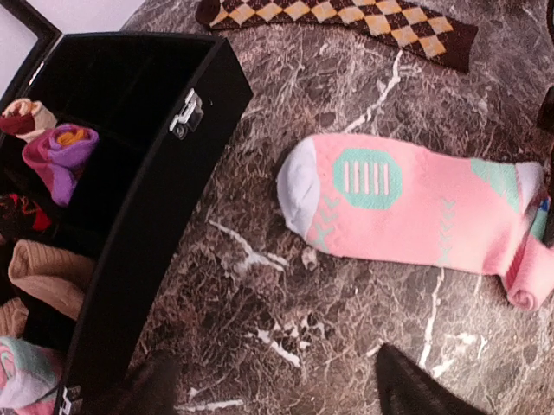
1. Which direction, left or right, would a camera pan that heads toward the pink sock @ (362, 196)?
right
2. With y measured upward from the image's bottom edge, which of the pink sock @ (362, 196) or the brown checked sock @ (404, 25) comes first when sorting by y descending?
the brown checked sock
